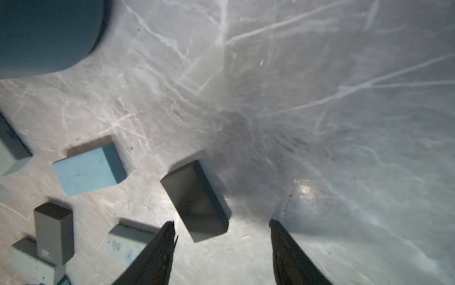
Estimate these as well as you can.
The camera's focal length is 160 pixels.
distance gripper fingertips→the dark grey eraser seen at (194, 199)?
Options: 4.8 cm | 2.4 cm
2.4 cm
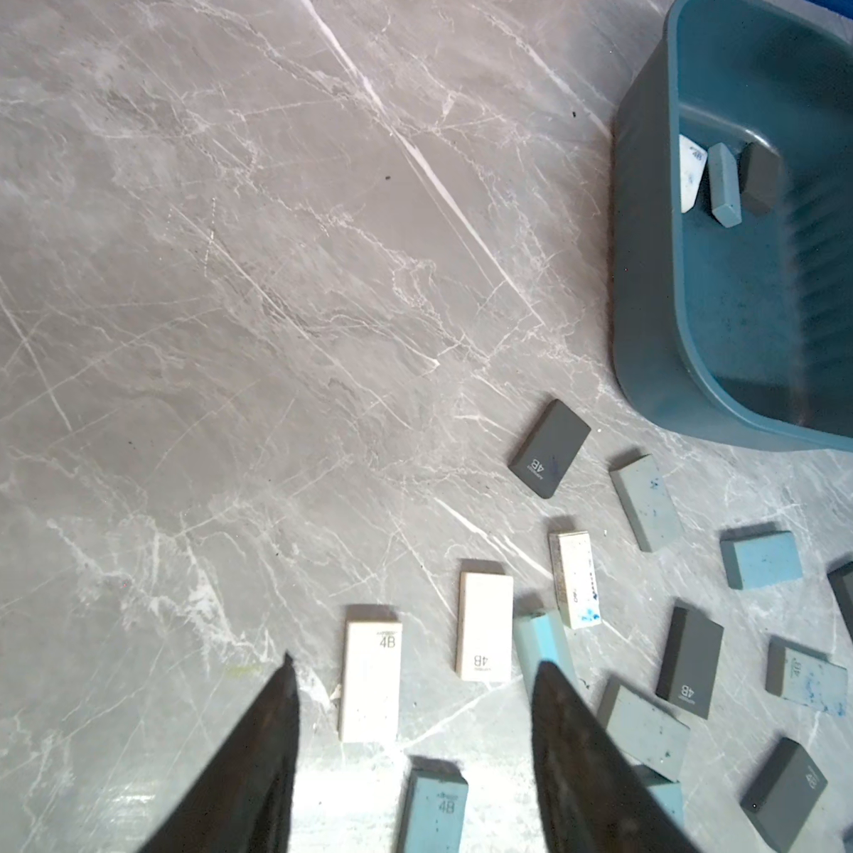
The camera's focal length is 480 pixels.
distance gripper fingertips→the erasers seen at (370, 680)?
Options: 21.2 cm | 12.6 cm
12.6 cm
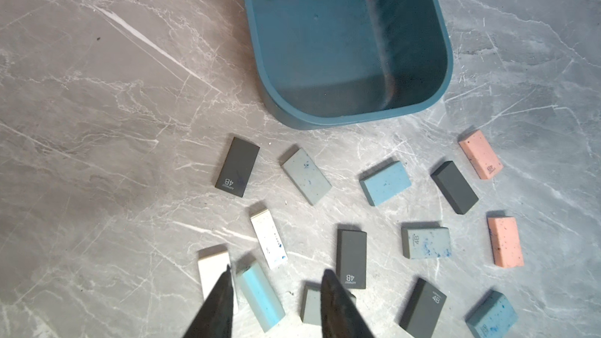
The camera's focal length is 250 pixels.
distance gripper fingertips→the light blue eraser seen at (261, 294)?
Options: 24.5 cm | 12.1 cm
12.1 cm
